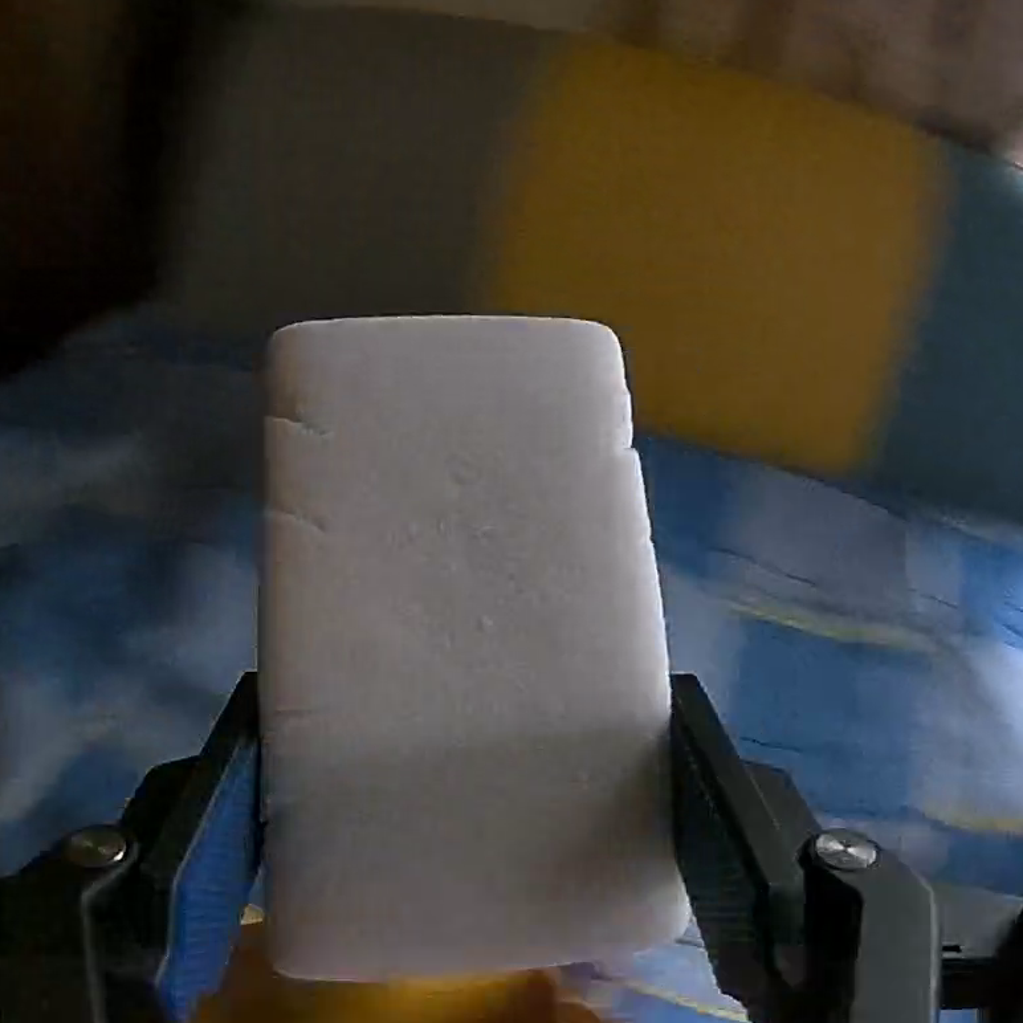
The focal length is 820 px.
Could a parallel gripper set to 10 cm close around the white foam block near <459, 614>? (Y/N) Y
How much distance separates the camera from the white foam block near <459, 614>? about 4.3 in
